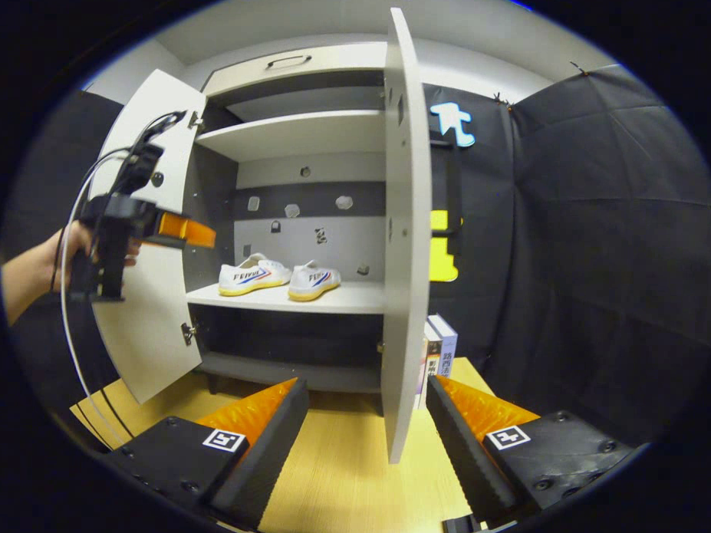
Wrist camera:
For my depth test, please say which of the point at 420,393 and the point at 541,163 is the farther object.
The point at 541,163

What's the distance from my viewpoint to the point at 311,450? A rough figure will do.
37 cm

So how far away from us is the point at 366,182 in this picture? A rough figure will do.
68 cm

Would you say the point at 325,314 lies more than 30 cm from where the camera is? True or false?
True

